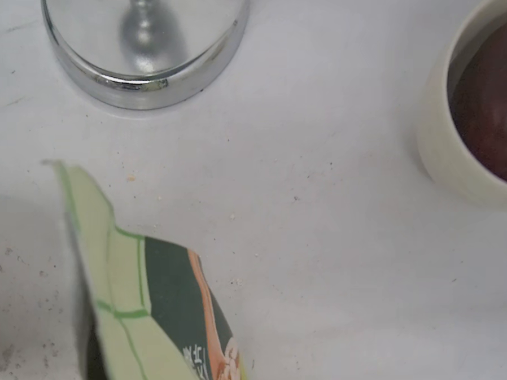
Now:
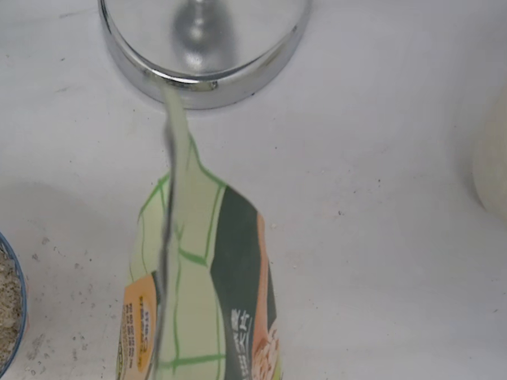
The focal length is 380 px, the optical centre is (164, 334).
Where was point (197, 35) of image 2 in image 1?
[144, 37]
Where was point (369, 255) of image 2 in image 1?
[328, 237]
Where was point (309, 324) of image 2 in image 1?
[276, 310]
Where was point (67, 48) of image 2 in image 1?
[17, 60]
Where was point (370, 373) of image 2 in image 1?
[339, 352]
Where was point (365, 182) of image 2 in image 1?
[317, 166]
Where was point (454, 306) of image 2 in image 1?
[414, 279]
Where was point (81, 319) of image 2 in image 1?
[50, 326]
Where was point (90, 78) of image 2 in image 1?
[41, 88]
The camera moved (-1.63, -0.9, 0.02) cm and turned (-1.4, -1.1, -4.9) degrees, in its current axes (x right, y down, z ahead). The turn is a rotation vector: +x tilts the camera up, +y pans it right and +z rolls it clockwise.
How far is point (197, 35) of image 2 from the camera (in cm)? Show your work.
Same point in image 1: (144, 37)
Lens distortion: small, but non-square pixels can throw off triangulation
Depth: about 25.9 cm
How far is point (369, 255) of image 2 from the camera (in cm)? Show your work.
Same point in image 1: (328, 237)
Lens distortion: small, but non-square pixels can throw off triangulation
Depth: about 26.2 cm
